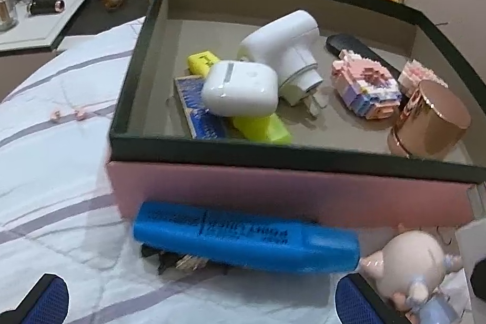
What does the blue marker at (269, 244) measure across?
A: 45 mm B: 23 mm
B
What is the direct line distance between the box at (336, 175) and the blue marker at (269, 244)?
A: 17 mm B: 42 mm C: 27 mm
B
